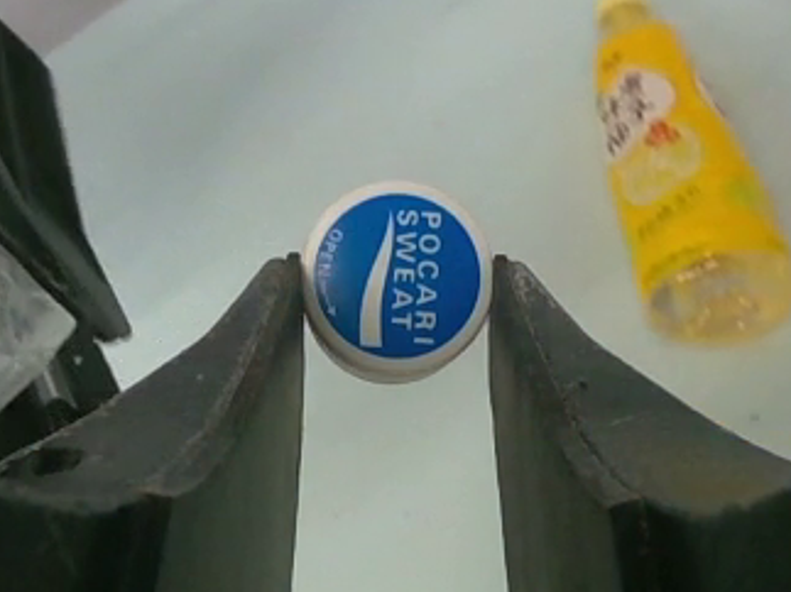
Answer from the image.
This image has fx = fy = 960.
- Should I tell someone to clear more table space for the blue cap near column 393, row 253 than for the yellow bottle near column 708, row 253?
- no
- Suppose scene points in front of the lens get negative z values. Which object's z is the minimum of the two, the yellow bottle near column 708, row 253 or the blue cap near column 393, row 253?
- the yellow bottle
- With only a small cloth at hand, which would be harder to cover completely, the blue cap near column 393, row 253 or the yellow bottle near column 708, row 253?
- the yellow bottle
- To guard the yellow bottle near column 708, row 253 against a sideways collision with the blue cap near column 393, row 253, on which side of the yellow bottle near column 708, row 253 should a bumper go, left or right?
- left
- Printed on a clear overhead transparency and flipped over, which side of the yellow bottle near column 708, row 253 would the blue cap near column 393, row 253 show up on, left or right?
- right
